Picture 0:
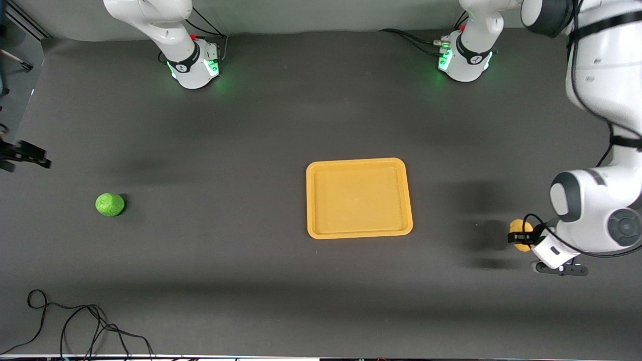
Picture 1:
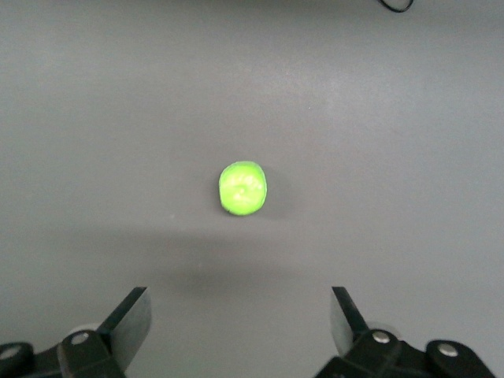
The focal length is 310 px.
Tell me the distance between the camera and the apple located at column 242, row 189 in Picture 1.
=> 38.6 centimetres
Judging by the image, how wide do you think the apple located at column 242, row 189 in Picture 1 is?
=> 6.2 centimetres
